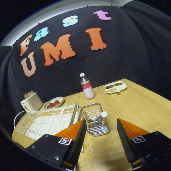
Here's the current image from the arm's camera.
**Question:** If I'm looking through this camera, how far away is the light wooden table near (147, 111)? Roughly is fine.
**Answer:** 8 in.

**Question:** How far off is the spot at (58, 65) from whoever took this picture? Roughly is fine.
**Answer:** 29 in.

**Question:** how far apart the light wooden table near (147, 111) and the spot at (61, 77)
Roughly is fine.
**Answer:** 30 in.

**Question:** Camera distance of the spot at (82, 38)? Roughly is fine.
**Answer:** 25 in.

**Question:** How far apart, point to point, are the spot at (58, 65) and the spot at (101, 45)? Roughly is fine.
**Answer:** 18 in.

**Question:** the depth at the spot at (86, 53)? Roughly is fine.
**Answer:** 27 in.

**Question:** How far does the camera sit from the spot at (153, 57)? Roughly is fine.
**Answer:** 21 in.

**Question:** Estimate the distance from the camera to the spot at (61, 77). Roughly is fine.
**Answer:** 30 in.

